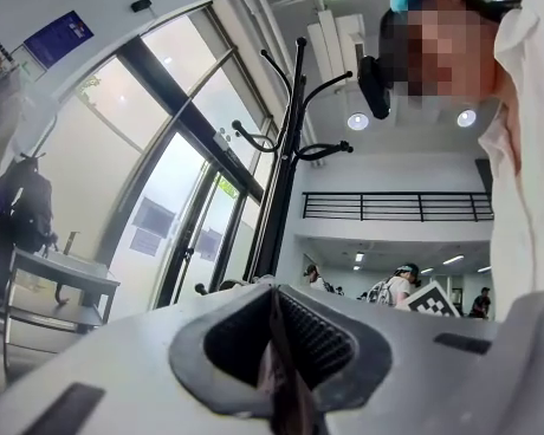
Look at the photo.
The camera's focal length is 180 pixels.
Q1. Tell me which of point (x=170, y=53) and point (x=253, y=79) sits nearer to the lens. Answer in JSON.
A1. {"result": "point (x=170, y=53)"}

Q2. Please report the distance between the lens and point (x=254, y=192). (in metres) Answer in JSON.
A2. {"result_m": 3.25}

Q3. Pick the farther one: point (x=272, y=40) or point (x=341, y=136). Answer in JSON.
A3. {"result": "point (x=341, y=136)"}

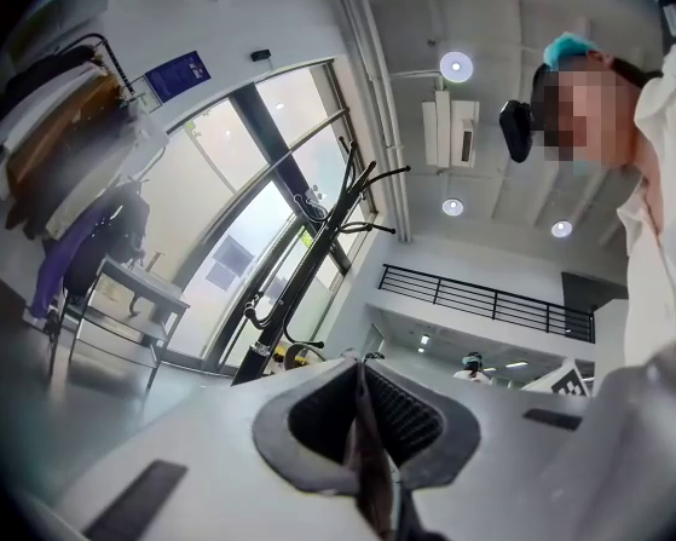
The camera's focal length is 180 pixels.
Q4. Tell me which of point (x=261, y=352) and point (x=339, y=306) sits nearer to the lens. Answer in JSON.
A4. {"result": "point (x=261, y=352)"}

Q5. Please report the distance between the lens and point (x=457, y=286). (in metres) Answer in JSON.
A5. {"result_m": 4.01}

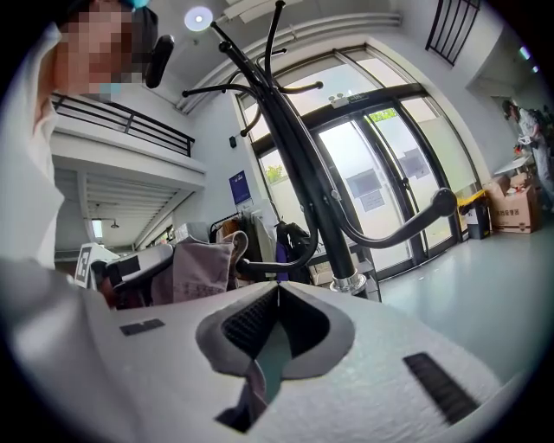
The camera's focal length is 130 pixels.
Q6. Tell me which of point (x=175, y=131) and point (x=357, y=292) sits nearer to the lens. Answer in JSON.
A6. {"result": "point (x=357, y=292)"}

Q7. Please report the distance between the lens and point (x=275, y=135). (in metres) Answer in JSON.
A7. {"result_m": 0.20}

